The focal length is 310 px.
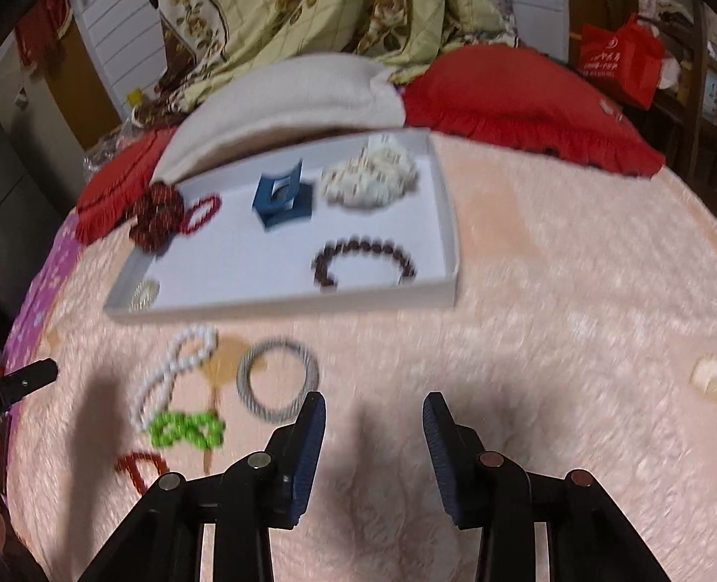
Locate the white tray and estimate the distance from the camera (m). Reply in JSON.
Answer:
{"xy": [286, 308], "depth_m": 0.206}

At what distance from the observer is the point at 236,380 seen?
196 millimetres

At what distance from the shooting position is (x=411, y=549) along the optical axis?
11.3cm

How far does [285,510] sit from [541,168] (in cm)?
36.3

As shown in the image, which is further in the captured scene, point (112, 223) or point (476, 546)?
point (112, 223)

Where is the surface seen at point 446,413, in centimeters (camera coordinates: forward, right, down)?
(9.7, 3.0, 4.2)

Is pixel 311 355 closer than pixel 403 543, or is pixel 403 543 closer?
pixel 403 543

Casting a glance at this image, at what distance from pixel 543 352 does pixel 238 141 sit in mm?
412

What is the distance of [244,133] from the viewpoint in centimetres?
35.0

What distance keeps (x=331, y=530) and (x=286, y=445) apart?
3.69 inches

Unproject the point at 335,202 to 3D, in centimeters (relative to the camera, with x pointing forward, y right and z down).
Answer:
(28.8, -2.2, -8.6)

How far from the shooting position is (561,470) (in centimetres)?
11.7

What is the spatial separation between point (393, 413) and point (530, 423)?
0.259 ft

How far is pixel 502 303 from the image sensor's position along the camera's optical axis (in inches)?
7.43

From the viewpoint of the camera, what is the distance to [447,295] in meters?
0.18

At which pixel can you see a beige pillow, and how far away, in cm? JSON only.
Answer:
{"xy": [286, 104], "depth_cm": 33.7}

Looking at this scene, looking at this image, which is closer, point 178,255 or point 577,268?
point 577,268

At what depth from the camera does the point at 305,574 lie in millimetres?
111

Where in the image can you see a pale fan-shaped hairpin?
(714, 383)

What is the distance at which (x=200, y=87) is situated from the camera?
26.18 inches
